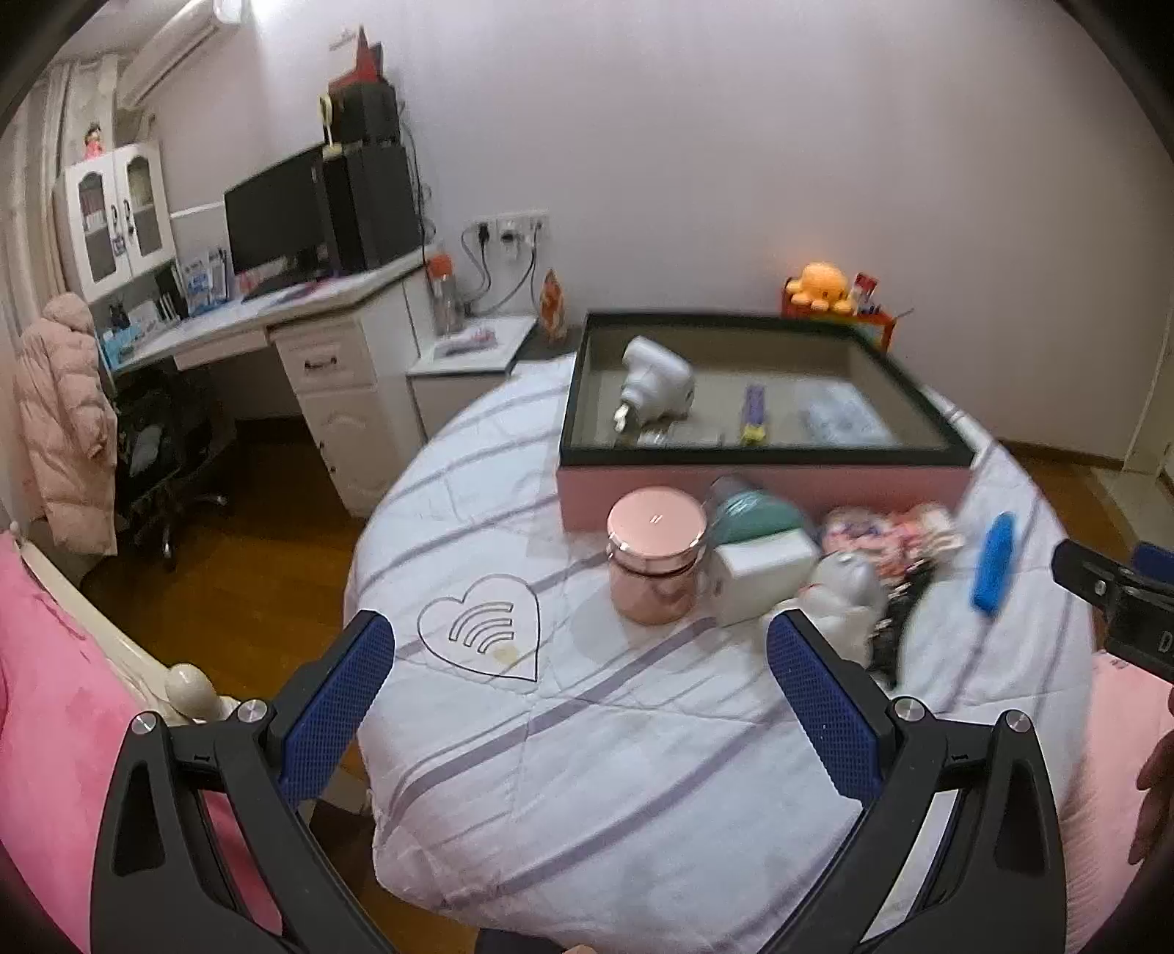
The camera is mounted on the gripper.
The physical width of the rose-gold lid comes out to 1.7 inches.
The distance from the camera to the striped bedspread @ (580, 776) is 6.1 inches.
